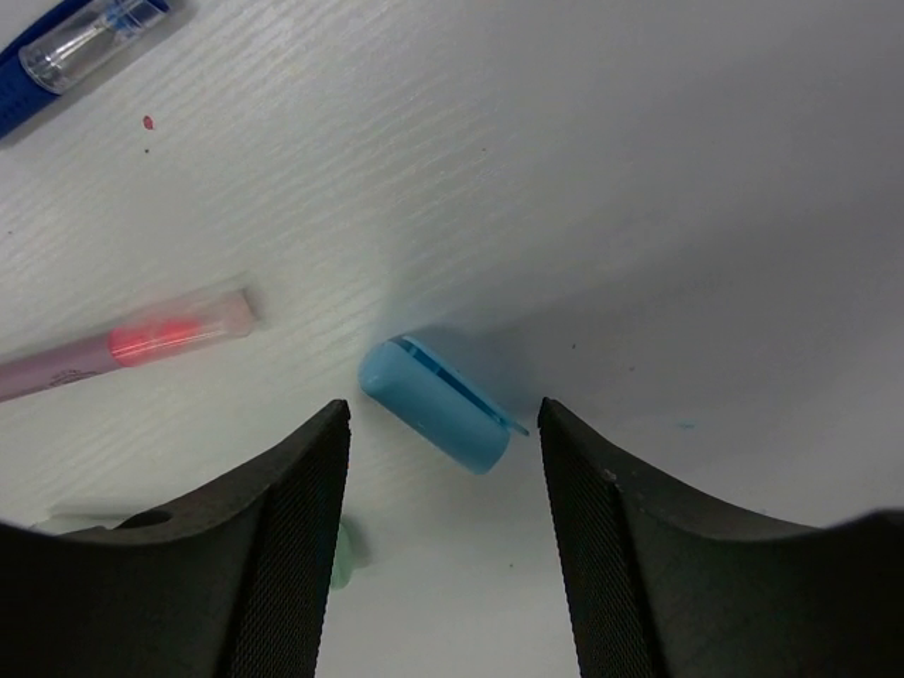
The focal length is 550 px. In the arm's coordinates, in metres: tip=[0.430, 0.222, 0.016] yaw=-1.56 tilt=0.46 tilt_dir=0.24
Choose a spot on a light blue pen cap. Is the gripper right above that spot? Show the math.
Light blue pen cap: pixel (403, 375)
Spot straight below the gripper: (442, 417)
Error right in the picture ≈ -0.009 m
Error up in the picture ≈ 0.015 m
Picture right, in the arm's axes = (cos(yaw), sin(yaw)) = (cos(-1.56), sin(-1.56)) = (0.011, -1.000)
Picture up, in the arm's axes = (-sin(yaw), cos(yaw)) = (1.000, 0.011)
Move = error right × picture right + error up × picture up = -0.009 × (0.011, -1.000) + 0.015 × (1.000, 0.011) = (0.015, 0.009) m
New position = tip + move = (0.430, 0.222) + (0.015, 0.009) = (0.445, 0.231) m
Length of the move = √(0.015² + 0.009²) = 0.017 m
Lined up (within 0.02 m)? 0.017 < 0.02, so yes
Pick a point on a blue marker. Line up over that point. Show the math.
Blue marker: pixel (79, 34)
Spot straight below the gripper: (442, 417)
Error right in the picture ≈ -0.078 m
Error up in the picture ≈ 0.093 m
Picture right, in the arm's axes = (cos(yaw), sin(yaw)) = (cos(-1.56), sin(-1.56)) = (0.011, -1.000)
Picture up, in the arm's axes = (-sin(yaw), cos(yaw)) = (1.000, 0.011)
Move = error right × picture right + error up × picture up = -0.078 × (0.011, -1.000) + 0.093 × (1.000, 0.011) = (0.092, 0.079) m
New position = tip + move = (0.430, 0.222) + (0.092, 0.079) = (0.522, 0.301) m
Length of the move = √(0.092² + 0.079²) = 0.121 m
Lined up to begin with (within 0.02 m)? 0.121 ≥ 0.02, so no
